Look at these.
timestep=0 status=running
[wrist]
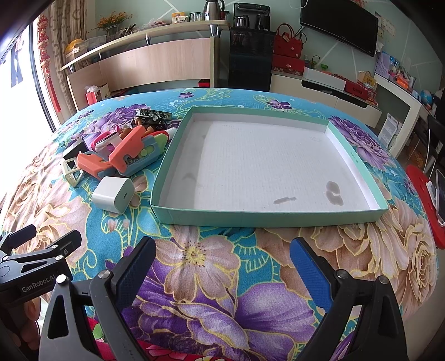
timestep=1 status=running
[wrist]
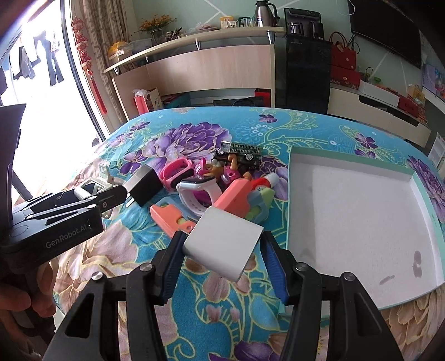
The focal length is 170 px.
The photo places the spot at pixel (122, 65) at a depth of 105.2 centimetres.
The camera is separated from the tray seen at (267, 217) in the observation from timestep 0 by 15.1 centimetres.
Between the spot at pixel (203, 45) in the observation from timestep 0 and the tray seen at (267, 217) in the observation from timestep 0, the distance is 149.8 centimetres.
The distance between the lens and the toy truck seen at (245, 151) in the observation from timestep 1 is 25.2 centimetres.
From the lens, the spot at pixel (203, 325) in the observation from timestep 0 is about 10.8 centimetres away.
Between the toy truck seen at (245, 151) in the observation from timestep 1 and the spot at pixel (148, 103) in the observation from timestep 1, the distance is 131.6 centimetres.
